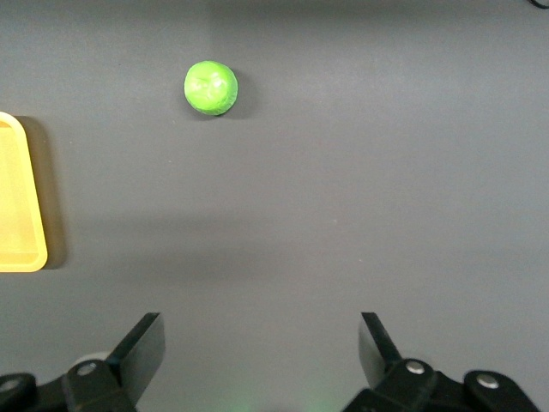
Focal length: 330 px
> Edge to edge, how wide is the apple?
around 79 mm
> Range to the apple?
around 449 mm
